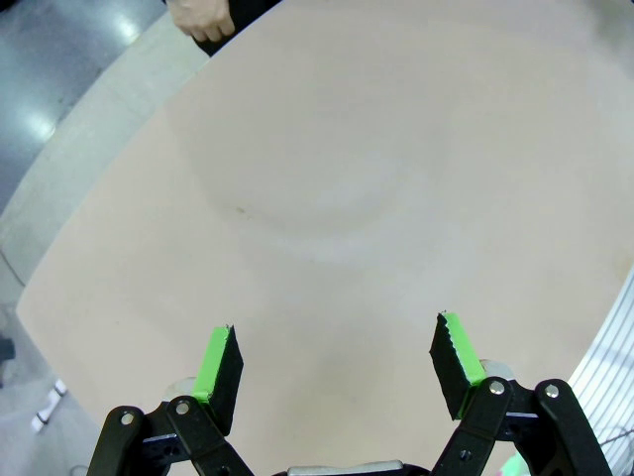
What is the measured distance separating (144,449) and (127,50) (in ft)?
6.41

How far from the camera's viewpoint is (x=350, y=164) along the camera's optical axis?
383 mm

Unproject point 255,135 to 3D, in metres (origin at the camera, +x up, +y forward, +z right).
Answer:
(0.122, 0.390, -0.070)

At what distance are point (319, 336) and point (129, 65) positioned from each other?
1723 millimetres

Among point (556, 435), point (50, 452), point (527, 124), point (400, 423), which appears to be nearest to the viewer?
point (556, 435)

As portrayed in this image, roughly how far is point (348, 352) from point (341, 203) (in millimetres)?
155

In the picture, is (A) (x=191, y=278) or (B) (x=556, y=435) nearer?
(B) (x=556, y=435)

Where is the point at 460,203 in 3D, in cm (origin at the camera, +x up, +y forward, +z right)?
(4.4, 37.4, 15.8)

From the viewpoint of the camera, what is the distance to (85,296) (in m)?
0.37

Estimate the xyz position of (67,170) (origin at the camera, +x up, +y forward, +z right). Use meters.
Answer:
(0.345, 1.385, -1.174)

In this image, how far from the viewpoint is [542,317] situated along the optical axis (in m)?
0.35

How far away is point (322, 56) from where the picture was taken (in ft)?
1.32

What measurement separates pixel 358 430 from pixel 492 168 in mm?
331

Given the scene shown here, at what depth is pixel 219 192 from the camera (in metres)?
0.38

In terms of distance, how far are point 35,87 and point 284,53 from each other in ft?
6.58

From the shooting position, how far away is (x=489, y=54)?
1.307ft

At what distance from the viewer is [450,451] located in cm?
6.9

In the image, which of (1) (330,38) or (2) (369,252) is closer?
(2) (369,252)

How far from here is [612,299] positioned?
0.35 m

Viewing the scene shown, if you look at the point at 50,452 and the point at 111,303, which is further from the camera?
the point at 50,452

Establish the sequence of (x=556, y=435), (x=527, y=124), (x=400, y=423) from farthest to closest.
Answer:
1. (x=527, y=124)
2. (x=400, y=423)
3. (x=556, y=435)

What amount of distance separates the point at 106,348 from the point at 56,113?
67.85 inches

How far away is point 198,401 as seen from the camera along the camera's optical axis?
94mm
